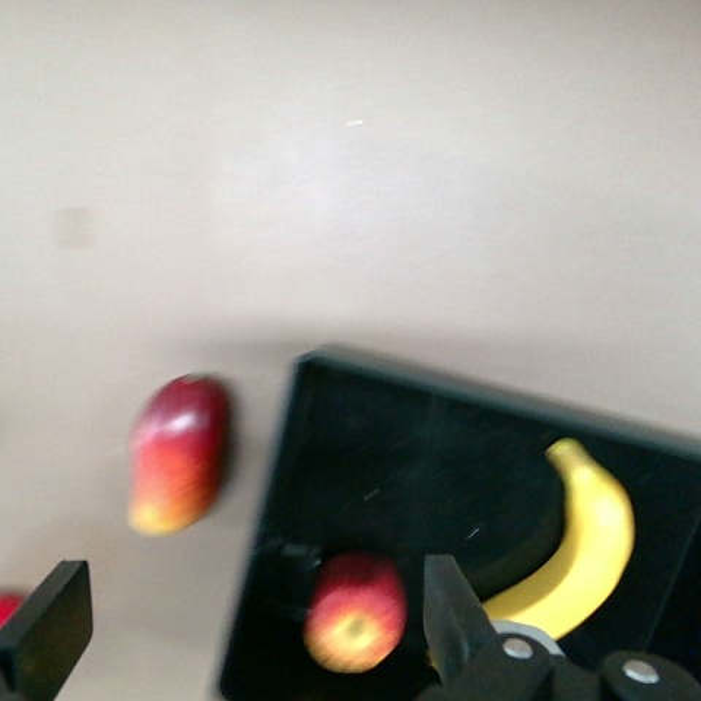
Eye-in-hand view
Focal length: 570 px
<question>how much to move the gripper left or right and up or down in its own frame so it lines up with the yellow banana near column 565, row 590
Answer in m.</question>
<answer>right 0.192 meters, then down 0.114 meters</answer>
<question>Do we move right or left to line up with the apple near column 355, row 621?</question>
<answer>right</answer>
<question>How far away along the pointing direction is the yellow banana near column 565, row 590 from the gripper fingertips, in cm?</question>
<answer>20.6 centimeters</answer>
